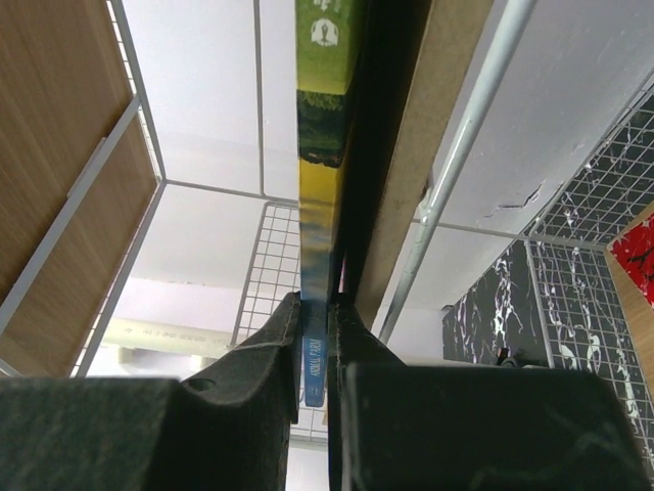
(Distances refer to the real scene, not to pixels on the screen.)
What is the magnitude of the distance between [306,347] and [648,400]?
0.312m

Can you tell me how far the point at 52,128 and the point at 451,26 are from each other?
8.99 inches

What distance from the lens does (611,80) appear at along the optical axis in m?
0.393

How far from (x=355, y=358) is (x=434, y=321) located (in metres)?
0.832

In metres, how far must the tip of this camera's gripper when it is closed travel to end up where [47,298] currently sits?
0.177

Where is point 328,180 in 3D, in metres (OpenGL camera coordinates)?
(0.000, 0.012, -0.084)

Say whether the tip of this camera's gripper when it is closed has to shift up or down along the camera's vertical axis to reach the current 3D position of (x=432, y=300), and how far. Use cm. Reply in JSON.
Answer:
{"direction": "down", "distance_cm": 8.5}

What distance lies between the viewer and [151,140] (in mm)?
345

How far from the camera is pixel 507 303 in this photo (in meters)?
0.590

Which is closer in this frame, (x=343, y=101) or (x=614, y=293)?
(x=343, y=101)

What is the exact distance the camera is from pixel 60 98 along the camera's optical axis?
9.07 inches

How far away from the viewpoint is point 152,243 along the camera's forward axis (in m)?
0.788

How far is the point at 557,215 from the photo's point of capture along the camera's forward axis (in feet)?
1.611

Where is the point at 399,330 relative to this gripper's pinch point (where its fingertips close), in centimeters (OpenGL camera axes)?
(14.7, -15.0, -72.6)

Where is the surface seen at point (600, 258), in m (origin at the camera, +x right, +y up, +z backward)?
(0.256, -0.012, -0.405)

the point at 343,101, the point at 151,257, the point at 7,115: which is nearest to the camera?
the point at 343,101

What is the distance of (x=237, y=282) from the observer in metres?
0.875

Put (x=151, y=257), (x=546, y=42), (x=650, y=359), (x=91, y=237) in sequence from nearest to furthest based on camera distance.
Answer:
1. (x=91, y=237)
2. (x=650, y=359)
3. (x=546, y=42)
4. (x=151, y=257)

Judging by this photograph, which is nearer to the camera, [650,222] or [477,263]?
[650,222]

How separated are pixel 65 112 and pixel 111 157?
0.056 m

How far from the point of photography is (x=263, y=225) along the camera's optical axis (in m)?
0.380

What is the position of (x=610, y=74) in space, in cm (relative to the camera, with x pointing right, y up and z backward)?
(25.5, 15.4, -38.9)

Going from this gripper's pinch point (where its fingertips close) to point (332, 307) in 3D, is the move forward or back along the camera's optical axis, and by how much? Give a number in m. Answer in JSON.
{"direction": "back", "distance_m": 0.024}

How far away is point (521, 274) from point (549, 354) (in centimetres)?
12.4

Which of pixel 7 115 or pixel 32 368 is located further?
pixel 32 368

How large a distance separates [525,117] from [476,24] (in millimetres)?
437

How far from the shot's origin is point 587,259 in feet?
1.402
